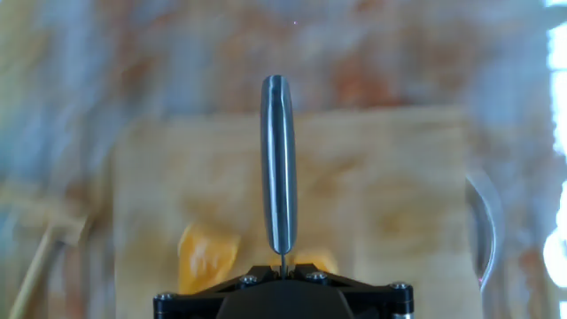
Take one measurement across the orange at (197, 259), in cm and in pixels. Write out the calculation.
Physical size: about 4.8 cm
Opposite edges: (178, 255), (230, 268)
Apparent size = sqrt((230 - 178)^2 + (268 - 255)^2) = 54 px
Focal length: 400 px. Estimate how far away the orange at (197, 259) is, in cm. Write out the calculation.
Depth = focal length * physical size / apparent size = 400 * 4.8 / 54 = 35.6 cm
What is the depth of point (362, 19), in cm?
41.3
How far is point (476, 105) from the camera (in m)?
0.406
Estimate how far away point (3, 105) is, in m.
0.399
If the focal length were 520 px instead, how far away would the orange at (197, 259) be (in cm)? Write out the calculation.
Depth = focal length * physical size / apparent size = 520 * 4.8 / 54 = 46.2 cm
